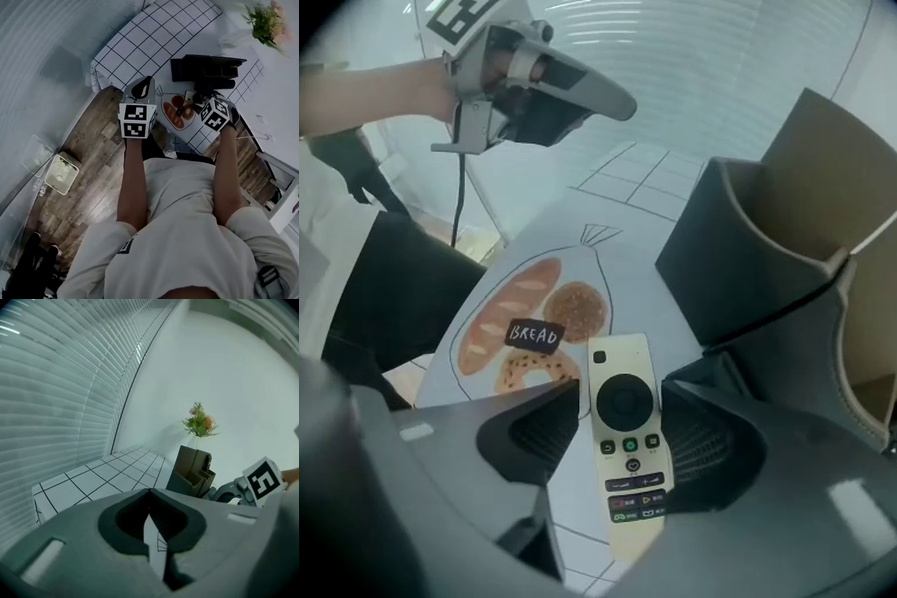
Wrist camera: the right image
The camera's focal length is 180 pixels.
farther object (the container at pixel (x=765, y=258) | the spot at (x=539, y=218)): spot at (x=539, y=218)
the table at pixel (x=642, y=216) z distance from camera (mm): 182
distance between the bread-printed mat at pixel (x=521, y=326) and the container at pixel (x=765, y=258) (mm): 167
